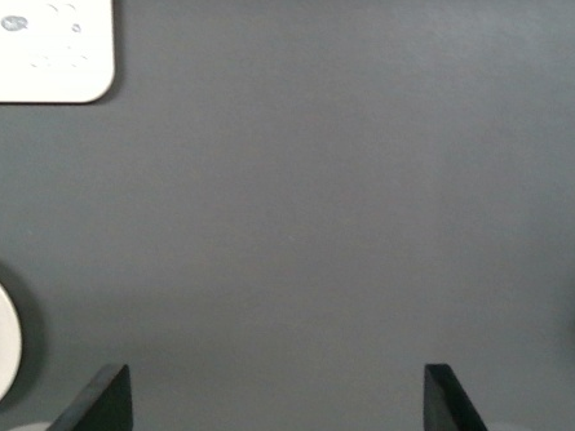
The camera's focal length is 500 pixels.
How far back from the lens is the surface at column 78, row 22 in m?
approx. 0.509 m
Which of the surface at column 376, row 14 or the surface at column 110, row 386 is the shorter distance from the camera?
the surface at column 110, row 386
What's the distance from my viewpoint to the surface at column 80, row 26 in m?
approx. 0.510 m
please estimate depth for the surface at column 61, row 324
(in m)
approx. 0.559 m
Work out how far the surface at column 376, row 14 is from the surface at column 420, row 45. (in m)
approx. 0.055 m
